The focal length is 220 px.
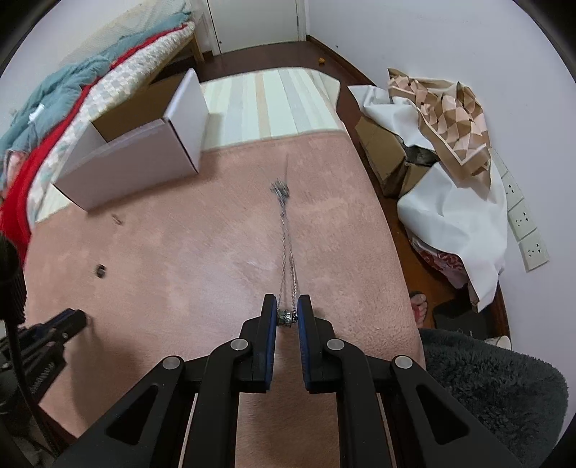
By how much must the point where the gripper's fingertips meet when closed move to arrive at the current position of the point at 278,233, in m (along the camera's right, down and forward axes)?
(-0.007, -0.045, 0.038)

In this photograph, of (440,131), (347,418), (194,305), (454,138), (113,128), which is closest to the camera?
(347,418)

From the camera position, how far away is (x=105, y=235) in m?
0.181

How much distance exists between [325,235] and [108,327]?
0.684 ft

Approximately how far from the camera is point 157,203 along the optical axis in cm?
19.0

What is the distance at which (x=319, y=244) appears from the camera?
16.1cm

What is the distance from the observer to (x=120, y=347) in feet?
0.441

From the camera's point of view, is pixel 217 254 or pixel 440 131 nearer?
pixel 217 254

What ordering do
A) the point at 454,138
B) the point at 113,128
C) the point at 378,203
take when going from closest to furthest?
the point at 378,203
the point at 113,128
the point at 454,138

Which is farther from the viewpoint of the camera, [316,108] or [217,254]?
[316,108]

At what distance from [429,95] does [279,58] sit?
135.2 cm

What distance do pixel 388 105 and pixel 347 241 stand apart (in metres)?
0.658

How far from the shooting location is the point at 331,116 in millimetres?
223

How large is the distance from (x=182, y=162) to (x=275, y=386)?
7.89 inches

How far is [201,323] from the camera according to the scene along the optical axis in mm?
143

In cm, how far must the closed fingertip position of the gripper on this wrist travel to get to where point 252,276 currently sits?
3.8

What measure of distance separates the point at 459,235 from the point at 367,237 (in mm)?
438

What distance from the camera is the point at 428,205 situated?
20.12 inches

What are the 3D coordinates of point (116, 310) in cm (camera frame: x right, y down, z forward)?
(-15.1, 5.8, 14.8)

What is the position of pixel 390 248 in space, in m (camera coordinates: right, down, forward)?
(0.079, 0.003, 0.156)

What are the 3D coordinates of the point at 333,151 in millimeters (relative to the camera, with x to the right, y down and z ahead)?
(46, -90, 199)

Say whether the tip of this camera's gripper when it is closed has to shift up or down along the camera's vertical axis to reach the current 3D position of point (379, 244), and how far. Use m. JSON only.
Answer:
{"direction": "up", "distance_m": 0.037}

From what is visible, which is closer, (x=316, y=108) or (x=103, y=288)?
(x=103, y=288)

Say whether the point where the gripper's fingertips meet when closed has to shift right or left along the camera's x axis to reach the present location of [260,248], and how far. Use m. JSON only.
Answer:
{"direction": "left", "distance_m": 0.020}

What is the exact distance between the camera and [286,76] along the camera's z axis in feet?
0.924

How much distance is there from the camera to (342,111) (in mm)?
917

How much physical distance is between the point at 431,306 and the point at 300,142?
59.5 cm
